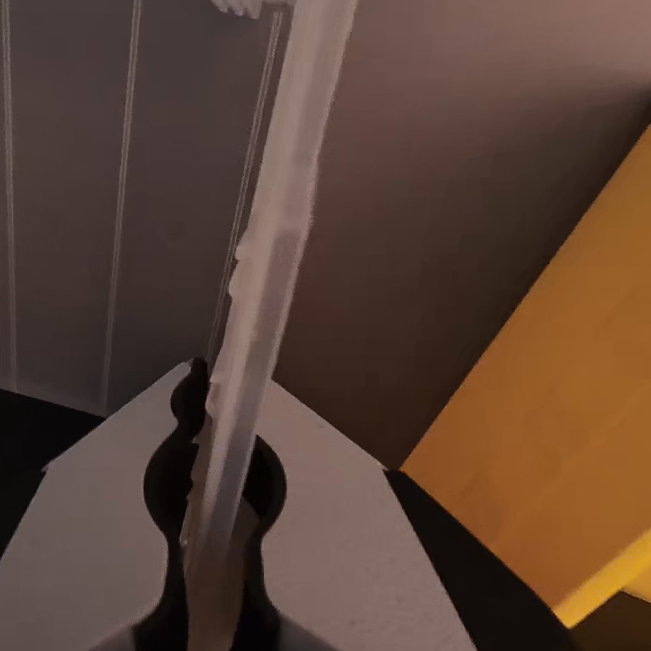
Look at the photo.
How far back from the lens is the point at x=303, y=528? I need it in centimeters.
8.2 cm
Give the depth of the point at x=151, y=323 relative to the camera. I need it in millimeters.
178 mm
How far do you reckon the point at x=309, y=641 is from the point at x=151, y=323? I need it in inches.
5.3 in
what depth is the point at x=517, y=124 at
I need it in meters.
0.157 m
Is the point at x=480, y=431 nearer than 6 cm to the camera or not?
No
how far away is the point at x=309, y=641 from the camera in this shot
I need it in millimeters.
64 mm
